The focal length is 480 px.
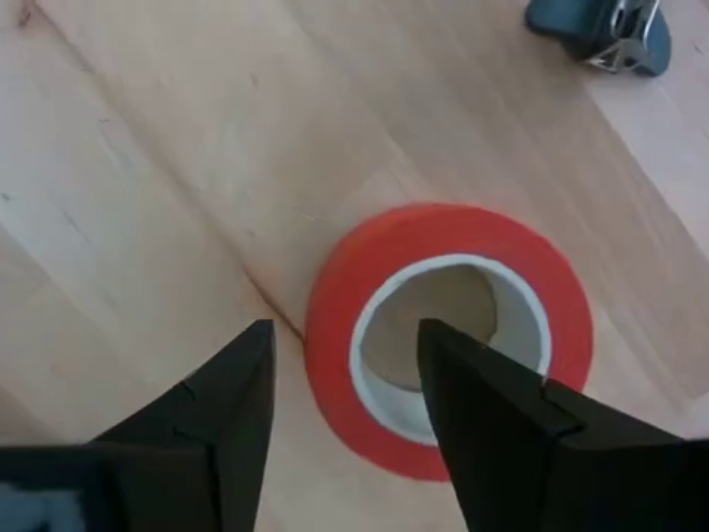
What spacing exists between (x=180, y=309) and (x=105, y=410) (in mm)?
35

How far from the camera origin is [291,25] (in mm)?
110

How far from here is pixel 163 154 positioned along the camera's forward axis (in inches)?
4.45

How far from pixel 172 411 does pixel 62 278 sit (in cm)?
7.5

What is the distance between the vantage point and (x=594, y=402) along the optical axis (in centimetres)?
7.1

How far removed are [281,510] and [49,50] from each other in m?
0.132

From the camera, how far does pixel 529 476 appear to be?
0.067 meters

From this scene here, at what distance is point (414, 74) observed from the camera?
0.114 meters

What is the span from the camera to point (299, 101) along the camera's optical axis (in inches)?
4.47

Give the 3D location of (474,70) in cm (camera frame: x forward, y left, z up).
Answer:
(11.5, -2.8, 4.6)

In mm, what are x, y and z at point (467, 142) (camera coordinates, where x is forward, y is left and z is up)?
(118, -27, 30)

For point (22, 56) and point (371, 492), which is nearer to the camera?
point (22, 56)

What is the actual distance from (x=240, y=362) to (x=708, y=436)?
5.27 inches

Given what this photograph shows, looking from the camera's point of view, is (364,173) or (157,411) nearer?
(157,411)

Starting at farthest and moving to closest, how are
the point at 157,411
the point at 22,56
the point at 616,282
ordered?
the point at 616,282, the point at 22,56, the point at 157,411

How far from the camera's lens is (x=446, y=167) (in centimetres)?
11.9

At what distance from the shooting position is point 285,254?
12.0 centimetres

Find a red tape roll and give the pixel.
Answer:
(349, 293)
